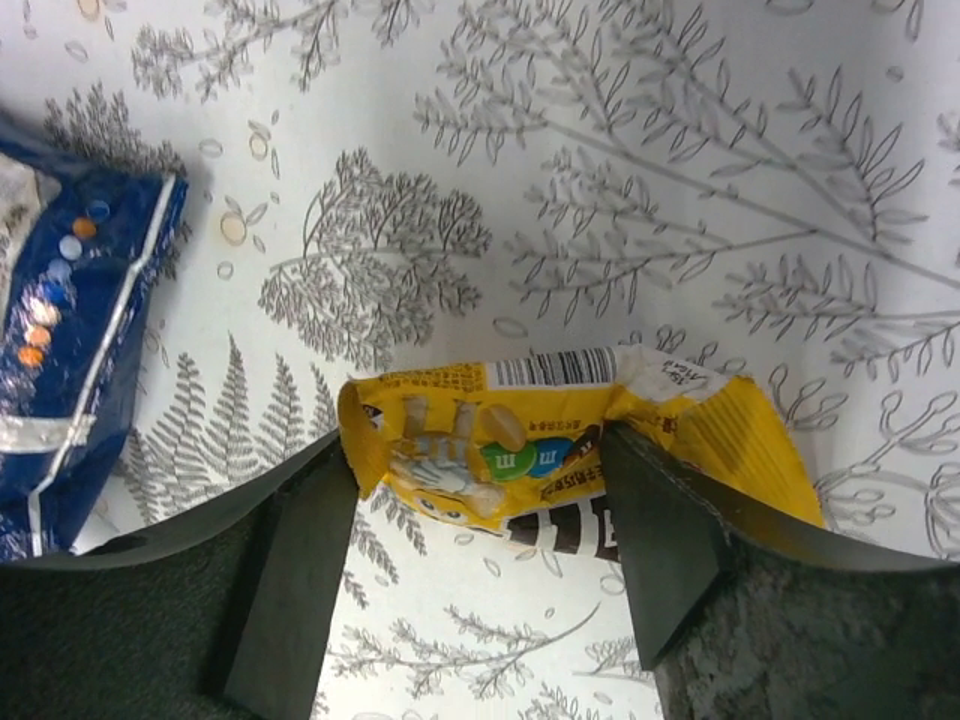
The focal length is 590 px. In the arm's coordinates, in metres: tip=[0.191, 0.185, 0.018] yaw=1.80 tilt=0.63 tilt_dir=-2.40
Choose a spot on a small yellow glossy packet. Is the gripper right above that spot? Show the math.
Small yellow glossy packet: pixel (480, 414)
Where the gripper would land: (482, 440)
Error right in the image ≈ 0.006 m
Error up in the image ≈ 0.015 m
Image right, in the arm's axes = (cos(yaw), sin(yaw)) = (cos(1.80), sin(1.80)) = (-0.227, 0.974)
Image up, in the arm's axes = (-sin(yaw), cos(yaw)) = (-0.974, -0.227)
Move = error right × image right + error up × image up = 0.006 × (-0.227, 0.974) + 0.015 × (-0.974, -0.227) = (-0.016, 0.002) m
Target = tip + move = (0.191, 0.185) + (-0.016, 0.002) = (0.175, 0.187) m
Distance to move = √((-0.016)² + 0.002²) = 0.016 m
Lined up (within 0.02 m)? 0.016 < 0.02, so yes
